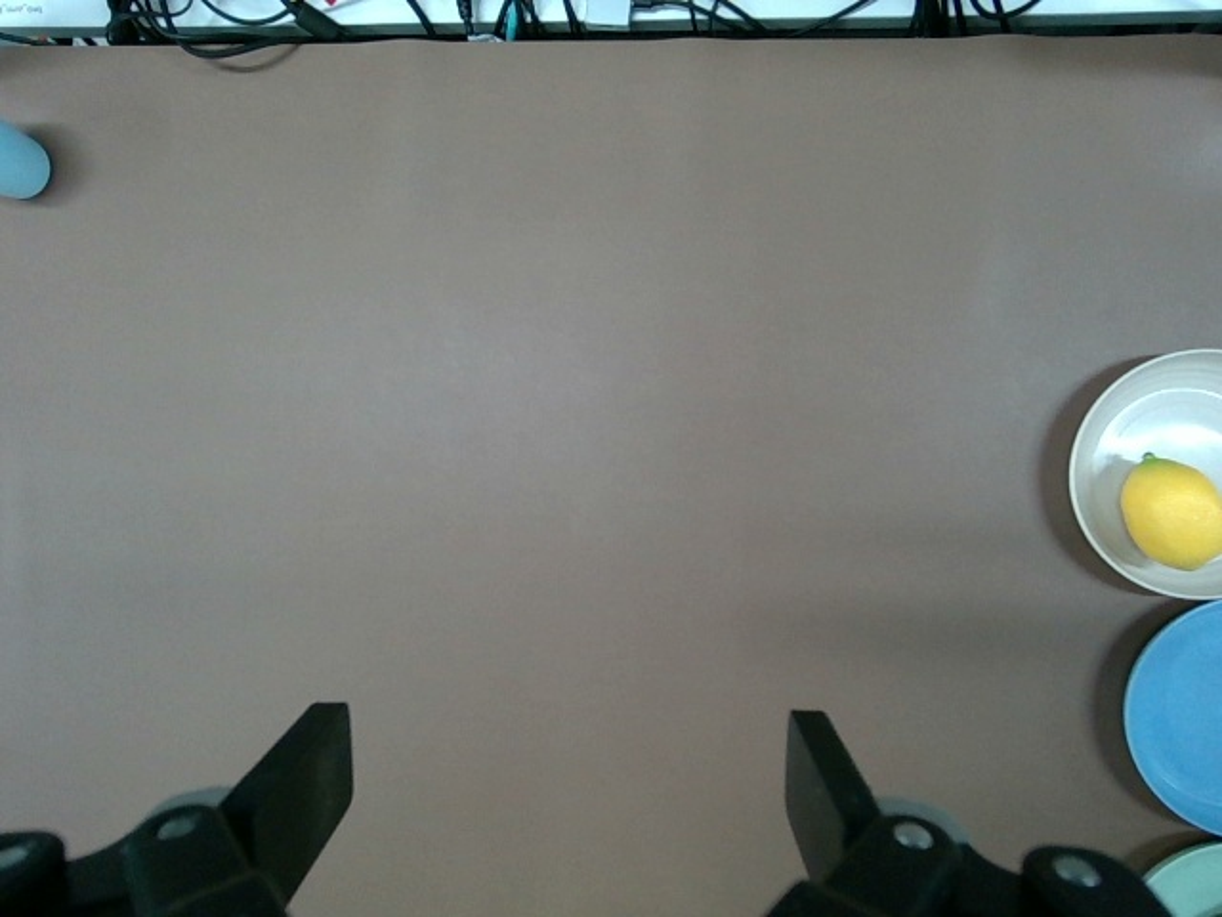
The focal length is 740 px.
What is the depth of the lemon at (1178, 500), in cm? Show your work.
Real size ≈ 7.5 cm
Opposite edges: (1158, 560), (1190, 466)
Size in the image = √((1190 - 1158)² + (560 - 466)²) = 99 px
Depth = focal length × real size / size in the image = 740 × 7.5 / 99 = 56.1 cm
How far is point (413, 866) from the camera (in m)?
0.681
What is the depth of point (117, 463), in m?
0.698
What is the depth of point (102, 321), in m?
0.696
